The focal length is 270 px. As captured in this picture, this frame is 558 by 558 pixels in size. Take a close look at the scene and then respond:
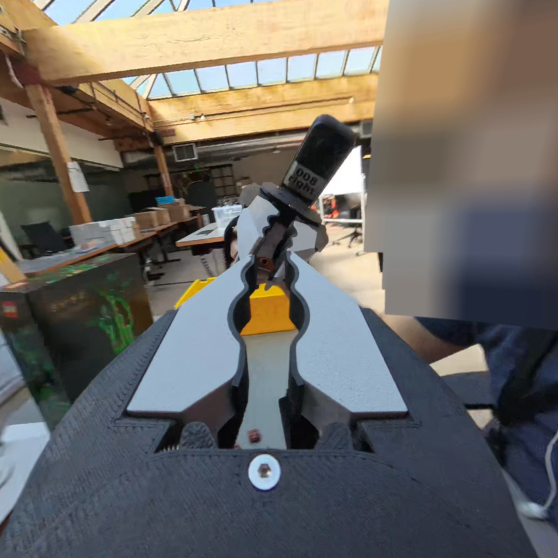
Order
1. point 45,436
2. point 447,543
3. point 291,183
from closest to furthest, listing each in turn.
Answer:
point 447,543 < point 291,183 < point 45,436

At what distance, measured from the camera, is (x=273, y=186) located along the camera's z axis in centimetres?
29.0

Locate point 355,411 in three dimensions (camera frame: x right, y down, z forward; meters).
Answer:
(0.018, 0.031, 0.064)

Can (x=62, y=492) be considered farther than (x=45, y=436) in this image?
No

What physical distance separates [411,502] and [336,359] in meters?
0.035

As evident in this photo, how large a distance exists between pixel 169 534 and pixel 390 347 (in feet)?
0.215

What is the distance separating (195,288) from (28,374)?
466 millimetres

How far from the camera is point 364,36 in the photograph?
12.565 ft

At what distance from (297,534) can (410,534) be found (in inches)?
0.69

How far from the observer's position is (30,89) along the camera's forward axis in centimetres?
368.4

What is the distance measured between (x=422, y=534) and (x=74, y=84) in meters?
5.780

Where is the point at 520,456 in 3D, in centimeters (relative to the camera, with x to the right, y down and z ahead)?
(26.8, 19.7, 31.2)

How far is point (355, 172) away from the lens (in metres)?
3.915

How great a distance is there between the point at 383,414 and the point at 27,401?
28.93 inches

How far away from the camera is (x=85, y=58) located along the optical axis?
3.596 metres

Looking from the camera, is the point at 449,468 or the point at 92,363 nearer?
the point at 449,468

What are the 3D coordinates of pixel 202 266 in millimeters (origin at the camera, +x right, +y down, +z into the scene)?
(-1317, -229, 4655)

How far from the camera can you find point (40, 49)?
3525 mm

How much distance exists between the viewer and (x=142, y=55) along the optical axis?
3.650m

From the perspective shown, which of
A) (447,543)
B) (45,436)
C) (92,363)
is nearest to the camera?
(447,543)

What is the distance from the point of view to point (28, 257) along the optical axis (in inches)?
184.90

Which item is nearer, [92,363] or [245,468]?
[245,468]

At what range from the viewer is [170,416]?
0.207 ft
